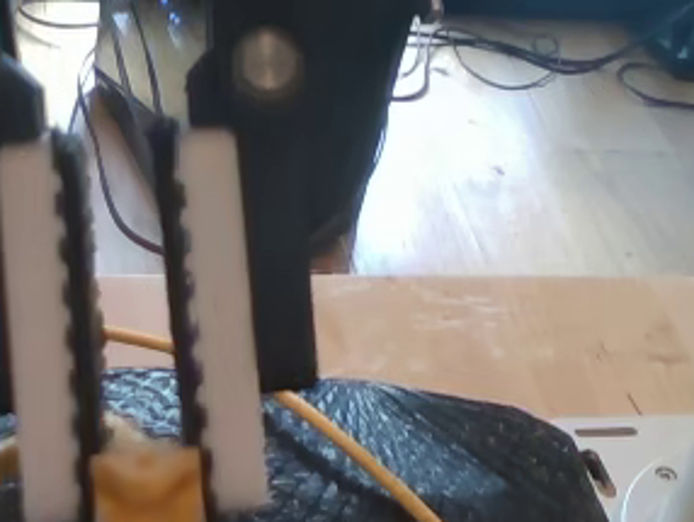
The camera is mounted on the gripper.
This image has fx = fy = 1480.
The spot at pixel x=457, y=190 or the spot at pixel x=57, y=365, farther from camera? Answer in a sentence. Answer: In terms of distance to the camera, between the spot at pixel x=457, y=190 and the spot at pixel x=57, y=365 the larger belongs to the spot at pixel x=457, y=190.
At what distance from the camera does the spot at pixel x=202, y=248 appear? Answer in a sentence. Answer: The range from the camera to the spot at pixel x=202, y=248 is 0.14 m.
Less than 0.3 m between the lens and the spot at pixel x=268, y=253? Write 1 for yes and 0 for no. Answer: 1
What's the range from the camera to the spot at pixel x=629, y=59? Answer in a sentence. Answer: The z-distance from the camera to the spot at pixel x=629, y=59 is 2.54 m.
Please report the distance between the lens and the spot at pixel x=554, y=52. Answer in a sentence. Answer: The z-distance from the camera to the spot at pixel x=554, y=52 is 2.51 m.
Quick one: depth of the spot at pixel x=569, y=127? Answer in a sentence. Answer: The image puts the spot at pixel x=569, y=127 at a depth of 2.33 m.
